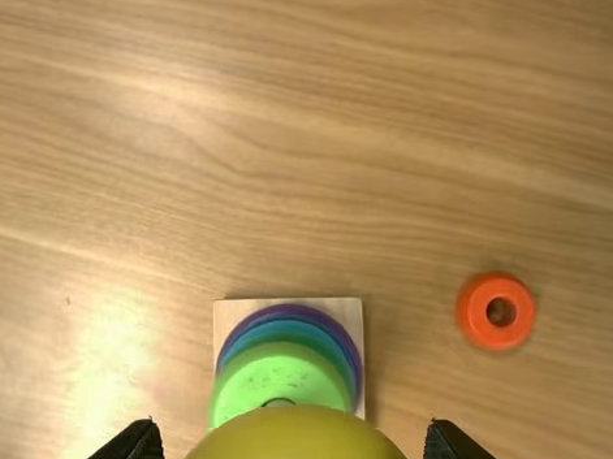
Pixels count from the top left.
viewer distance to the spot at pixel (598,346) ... 299 mm
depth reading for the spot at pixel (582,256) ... 304 mm
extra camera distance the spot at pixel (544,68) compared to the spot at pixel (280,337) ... 97 mm
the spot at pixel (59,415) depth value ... 291 mm
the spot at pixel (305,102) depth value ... 312 mm
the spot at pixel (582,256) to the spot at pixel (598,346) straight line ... 54 mm
